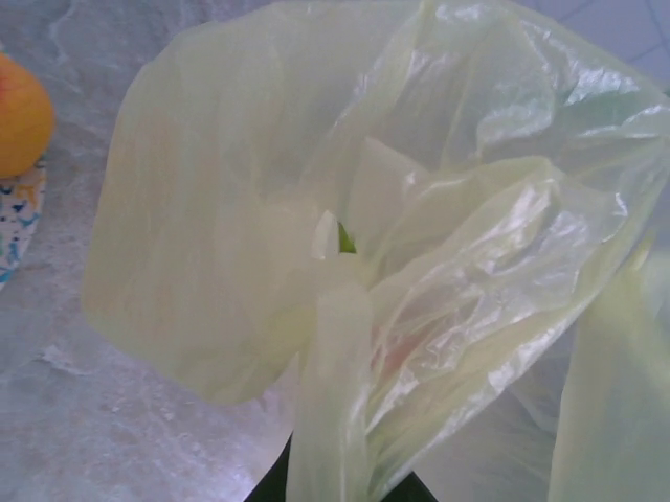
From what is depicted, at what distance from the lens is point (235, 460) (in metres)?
0.256

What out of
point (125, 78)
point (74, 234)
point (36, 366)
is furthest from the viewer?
point (125, 78)

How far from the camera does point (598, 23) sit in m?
0.451

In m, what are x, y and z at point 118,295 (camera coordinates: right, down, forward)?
(-0.124, 0.024, 0.235)

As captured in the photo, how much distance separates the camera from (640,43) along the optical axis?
0.439 metres

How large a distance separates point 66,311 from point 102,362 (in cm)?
3.4

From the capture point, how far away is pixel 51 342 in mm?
211

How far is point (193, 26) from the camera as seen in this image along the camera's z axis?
0.308m

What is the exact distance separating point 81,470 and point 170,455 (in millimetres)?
44

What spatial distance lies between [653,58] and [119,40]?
20.48 inches

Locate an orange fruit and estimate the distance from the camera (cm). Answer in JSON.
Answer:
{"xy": [19, 113], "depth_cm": 17.4}

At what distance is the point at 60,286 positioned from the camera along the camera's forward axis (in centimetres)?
21.9

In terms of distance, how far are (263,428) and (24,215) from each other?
187mm

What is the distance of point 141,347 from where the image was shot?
0.773 ft

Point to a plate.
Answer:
[14, 224]

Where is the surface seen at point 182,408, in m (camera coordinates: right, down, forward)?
(-0.090, 0.093, 0.243)

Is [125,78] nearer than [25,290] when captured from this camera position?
No

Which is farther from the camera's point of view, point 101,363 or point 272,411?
point 272,411

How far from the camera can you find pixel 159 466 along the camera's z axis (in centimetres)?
22.9
